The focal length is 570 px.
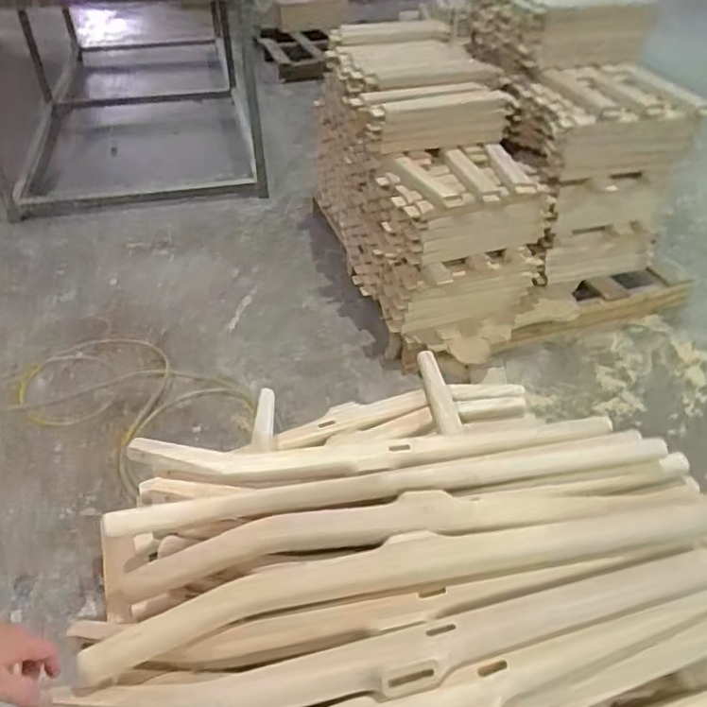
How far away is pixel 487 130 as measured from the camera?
5.084ft

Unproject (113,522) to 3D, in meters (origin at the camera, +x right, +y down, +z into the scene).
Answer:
(-0.297, 0.209, 0.707)

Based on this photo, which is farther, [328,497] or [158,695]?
[328,497]

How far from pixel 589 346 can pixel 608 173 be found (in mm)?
494

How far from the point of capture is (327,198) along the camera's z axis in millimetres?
2114

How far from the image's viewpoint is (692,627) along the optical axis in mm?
670

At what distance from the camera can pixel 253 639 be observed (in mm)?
635

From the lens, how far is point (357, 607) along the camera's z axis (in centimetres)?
66.5

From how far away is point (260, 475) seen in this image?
2.909 feet

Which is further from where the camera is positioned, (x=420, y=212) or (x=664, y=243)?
(x=664, y=243)

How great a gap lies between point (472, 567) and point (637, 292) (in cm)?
137.2

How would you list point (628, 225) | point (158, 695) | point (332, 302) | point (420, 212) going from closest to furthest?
1. point (158, 695)
2. point (420, 212)
3. point (628, 225)
4. point (332, 302)

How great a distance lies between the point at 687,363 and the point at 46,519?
169.9cm

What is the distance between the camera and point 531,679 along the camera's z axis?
602 mm

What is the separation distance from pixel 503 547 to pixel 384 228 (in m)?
1.06

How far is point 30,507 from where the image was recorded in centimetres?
128.5

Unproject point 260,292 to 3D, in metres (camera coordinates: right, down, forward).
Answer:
(-0.311, -0.204, 1.906)

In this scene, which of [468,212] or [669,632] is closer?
[669,632]

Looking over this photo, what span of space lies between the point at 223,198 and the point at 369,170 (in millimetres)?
933

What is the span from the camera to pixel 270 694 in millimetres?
577

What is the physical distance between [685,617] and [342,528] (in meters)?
0.41

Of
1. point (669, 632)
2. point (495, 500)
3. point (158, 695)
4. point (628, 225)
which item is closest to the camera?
point (158, 695)

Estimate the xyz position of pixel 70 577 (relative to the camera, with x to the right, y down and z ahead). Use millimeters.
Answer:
(-581, 459, 1170)
